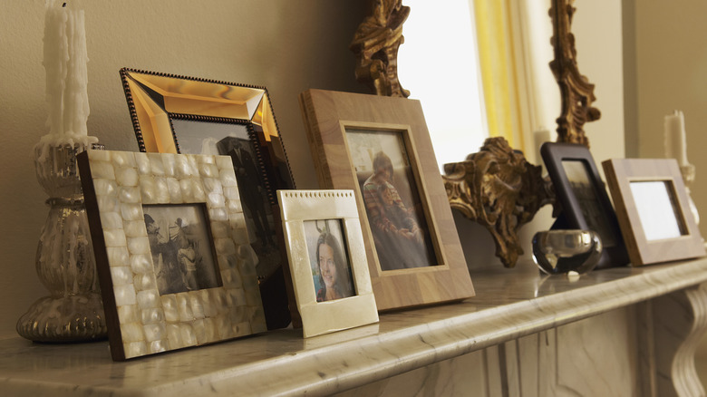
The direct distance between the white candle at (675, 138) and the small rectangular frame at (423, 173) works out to 74 centimetres.
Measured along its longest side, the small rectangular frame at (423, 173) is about 24 centimetres.
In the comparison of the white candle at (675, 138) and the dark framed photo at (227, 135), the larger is the dark framed photo.
